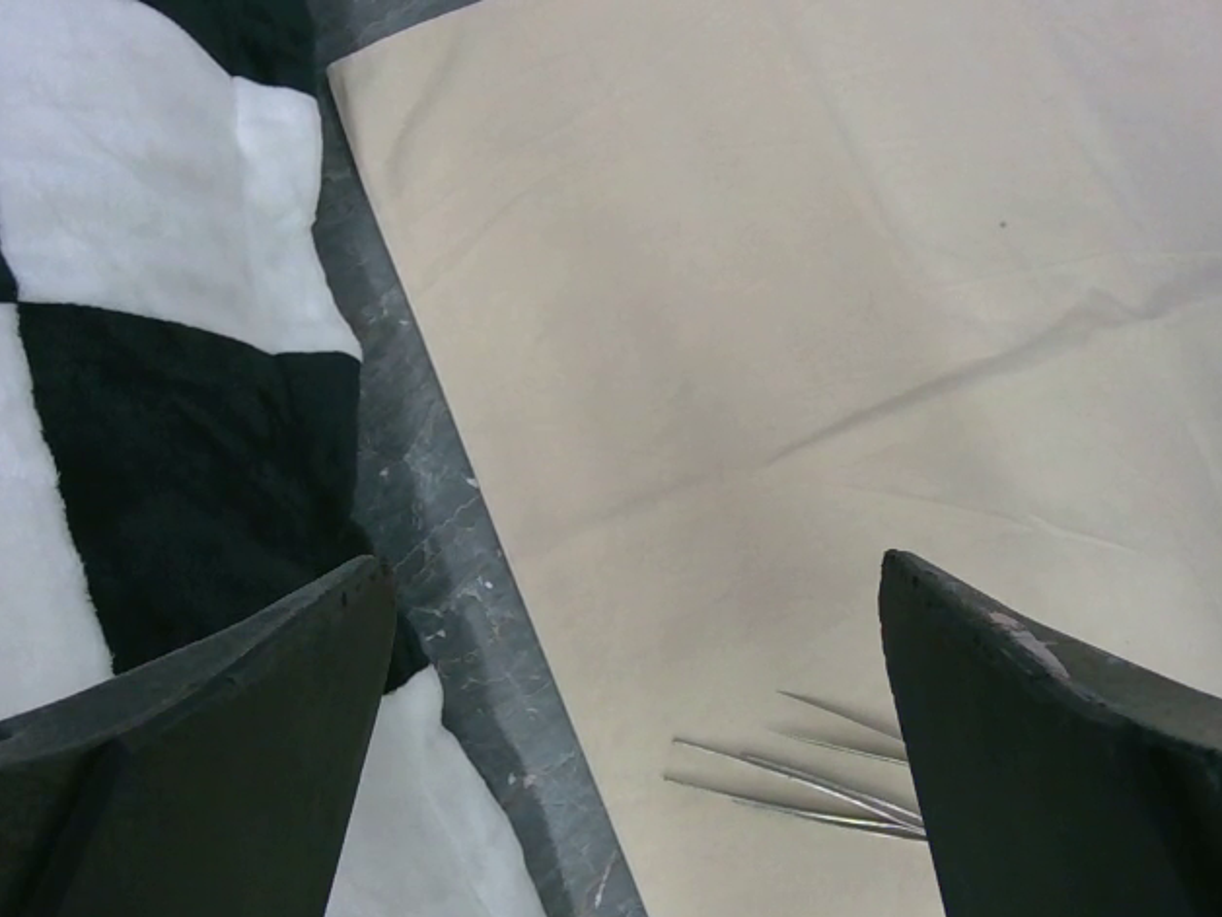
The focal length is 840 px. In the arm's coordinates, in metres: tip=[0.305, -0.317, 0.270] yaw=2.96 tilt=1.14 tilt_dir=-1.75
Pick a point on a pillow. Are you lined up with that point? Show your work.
Pillow: pixel (39, 293)
Going straight down, the gripper lands at: (639, 646)
Gap right in the picture ≈ -0.184 m
Gap up in the picture ≈ 0.099 m
Picture right, in the arm's axes = (cos(yaw), sin(yaw)) = (cos(2.96), sin(2.96)) = (-0.984, 0.181)
Picture up, in the arm's axes = (-sin(yaw), cos(yaw)) = (-0.181, -0.984)
Move = gap right * picture right + gap up * picture up = -0.184 * (-0.984, 0.181) + 0.099 * (-0.181, -0.984) = (0.163, -0.131) m
Goal = tip + move = (0.305, -0.317) + (0.163, -0.131) = (0.468, -0.448) m
Distance to move = sqrt(0.163^2 + (-0.131)^2) = 0.209 m
Lined up (within 0.02 m)? 0.209 >= 0.02, so no
